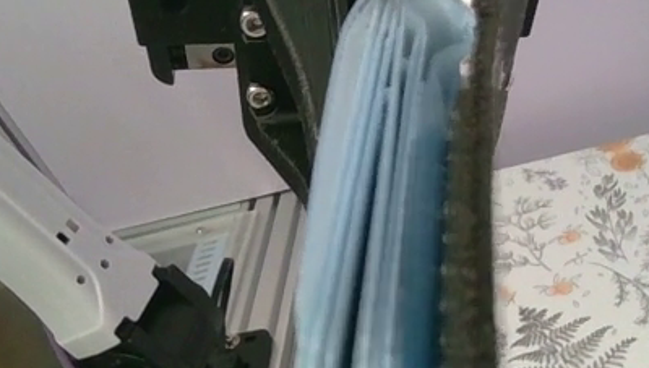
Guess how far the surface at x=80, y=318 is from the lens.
42.2cm
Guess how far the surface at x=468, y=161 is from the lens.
6.9cm
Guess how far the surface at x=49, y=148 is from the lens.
78.8cm
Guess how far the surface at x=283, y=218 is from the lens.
74.7cm
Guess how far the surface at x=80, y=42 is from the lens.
70.7cm
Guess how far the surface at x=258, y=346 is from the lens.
59.4cm
